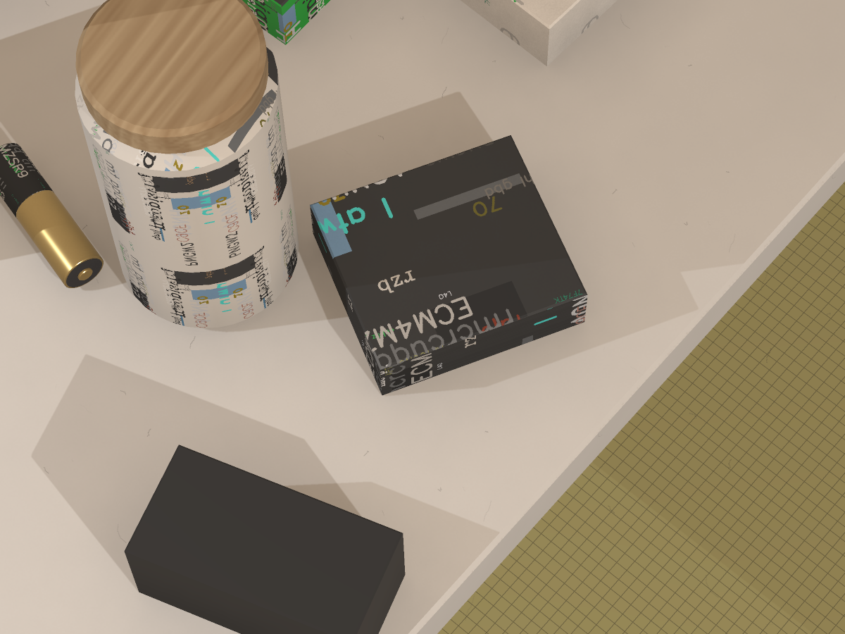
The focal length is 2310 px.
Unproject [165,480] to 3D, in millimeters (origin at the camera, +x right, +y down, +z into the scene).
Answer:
(-94, 60, 840)

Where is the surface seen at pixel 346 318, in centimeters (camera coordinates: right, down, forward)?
(-3.0, 0.0, 91.9)

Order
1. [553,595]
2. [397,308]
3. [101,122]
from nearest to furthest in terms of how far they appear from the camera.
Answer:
[101,122] → [397,308] → [553,595]

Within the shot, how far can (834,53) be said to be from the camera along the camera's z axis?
0.972 metres

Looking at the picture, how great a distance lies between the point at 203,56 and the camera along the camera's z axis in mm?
797

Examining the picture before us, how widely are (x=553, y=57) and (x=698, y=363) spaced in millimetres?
717

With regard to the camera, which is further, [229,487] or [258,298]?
[258,298]

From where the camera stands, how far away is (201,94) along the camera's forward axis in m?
0.790

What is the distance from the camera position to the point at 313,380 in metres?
0.907

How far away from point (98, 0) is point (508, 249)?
0.724 feet

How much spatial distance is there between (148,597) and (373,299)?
0.468 feet

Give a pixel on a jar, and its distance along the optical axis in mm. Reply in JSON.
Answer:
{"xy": [189, 155], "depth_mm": 799}

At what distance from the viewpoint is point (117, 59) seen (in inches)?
31.38

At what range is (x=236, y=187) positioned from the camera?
0.823m

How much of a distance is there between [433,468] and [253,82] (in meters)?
0.180

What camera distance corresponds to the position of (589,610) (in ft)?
5.163

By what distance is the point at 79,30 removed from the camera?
3.218ft

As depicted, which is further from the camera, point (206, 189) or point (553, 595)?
point (553, 595)
